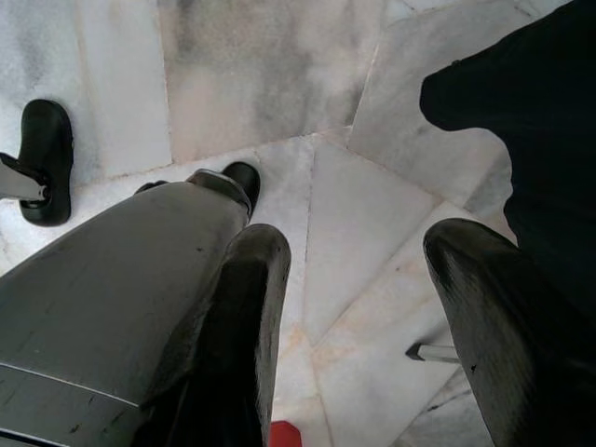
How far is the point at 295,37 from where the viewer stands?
56.1 centimetres

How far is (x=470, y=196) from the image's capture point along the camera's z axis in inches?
25.03

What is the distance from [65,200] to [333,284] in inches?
17.98

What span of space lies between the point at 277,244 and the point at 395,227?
0.578m

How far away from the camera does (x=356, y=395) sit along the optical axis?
724 millimetres

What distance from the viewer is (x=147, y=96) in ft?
1.869

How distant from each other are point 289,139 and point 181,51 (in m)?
0.203

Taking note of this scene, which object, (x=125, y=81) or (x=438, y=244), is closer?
(x=438, y=244)

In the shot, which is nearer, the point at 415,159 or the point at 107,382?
the point at 107,382

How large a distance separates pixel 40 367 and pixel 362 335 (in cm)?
65.0

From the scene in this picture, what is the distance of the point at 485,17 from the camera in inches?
22.23

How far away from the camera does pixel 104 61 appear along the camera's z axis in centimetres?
55.5

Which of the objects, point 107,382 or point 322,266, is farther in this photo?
point 322,266

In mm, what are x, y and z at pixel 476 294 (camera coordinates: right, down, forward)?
(35, 15, 75)

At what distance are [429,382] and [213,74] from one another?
66.4 centimetres

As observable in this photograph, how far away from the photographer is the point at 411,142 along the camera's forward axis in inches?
23.98

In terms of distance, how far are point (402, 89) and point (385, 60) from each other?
51 millimetres

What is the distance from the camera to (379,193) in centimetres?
62.9

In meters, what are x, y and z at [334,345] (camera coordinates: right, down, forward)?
(0.068, 0.229, 0.694)

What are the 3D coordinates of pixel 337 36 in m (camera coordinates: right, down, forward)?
(0.060, -0.272, 0.563)

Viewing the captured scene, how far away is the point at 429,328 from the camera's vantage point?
2.262 ft
